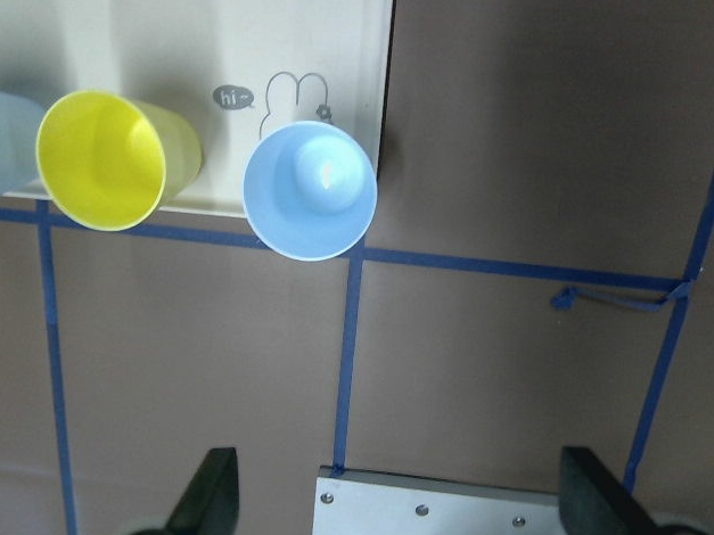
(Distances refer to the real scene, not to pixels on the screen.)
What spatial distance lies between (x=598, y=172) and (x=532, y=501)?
0.894ft

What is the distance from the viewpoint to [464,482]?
443 mm

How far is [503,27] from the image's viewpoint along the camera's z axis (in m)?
0.337

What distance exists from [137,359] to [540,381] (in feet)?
1.060

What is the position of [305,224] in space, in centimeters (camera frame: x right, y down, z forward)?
(-3.4, -2.8, 34.8)

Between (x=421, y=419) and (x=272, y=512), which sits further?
(x=272, y=512)

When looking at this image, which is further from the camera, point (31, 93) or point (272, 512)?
point (272, 512)

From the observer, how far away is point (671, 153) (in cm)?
35.0

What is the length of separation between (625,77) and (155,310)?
376 mm

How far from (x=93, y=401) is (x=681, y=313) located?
0.471 metres

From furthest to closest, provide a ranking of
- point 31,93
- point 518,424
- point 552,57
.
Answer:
1. point 518,424
2. point 31,93
3. point 552,57

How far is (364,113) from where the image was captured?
0.357 m

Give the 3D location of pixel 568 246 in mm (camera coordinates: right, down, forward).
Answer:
(151, -15, 376)

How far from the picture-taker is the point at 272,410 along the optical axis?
0.437 m

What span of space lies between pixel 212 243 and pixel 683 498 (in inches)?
17.06

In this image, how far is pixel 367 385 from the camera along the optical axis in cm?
42.4

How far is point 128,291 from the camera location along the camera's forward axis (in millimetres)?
415

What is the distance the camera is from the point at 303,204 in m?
0.369

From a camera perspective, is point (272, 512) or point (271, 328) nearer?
point (271, 328)

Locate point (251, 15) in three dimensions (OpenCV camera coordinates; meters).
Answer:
(-0.069, -0.165, 0.346)

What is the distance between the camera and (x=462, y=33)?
34.0 centimetres

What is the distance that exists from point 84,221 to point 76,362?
0.596 ft

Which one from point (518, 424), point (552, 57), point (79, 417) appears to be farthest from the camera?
point (79, 417)
